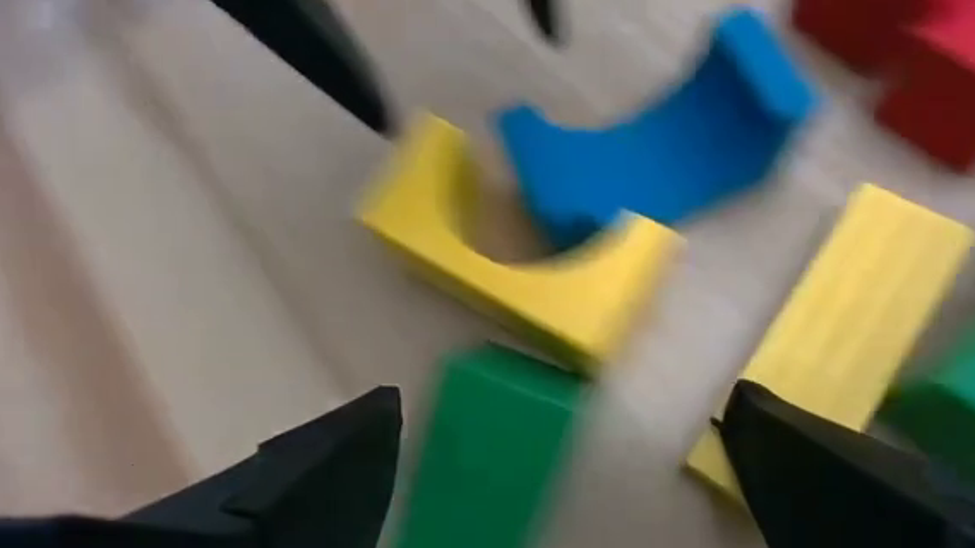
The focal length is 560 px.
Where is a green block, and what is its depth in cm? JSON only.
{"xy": [508, 401], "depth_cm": 10.5}
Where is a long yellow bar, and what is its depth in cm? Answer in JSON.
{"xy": [878, 281], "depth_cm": 10.6}
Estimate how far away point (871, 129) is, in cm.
13.7
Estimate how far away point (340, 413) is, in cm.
8.8
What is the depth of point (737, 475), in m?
0.104
